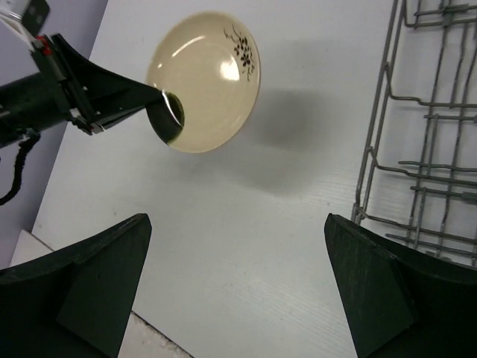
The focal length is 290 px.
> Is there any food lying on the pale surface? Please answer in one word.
No
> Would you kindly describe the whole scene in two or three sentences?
A black robotic gripper reaches in from the upper left and meets the edge of a cream plate with a dark pattern, above a pale surface. A wire rack stands on the right. Two dark gripper fingers show at the bottom of the view.
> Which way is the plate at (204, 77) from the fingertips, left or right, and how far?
left by 34 millimeters
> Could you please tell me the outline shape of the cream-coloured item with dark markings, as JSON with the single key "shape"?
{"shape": "round"}
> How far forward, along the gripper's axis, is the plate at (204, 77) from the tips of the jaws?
~199 millimeters
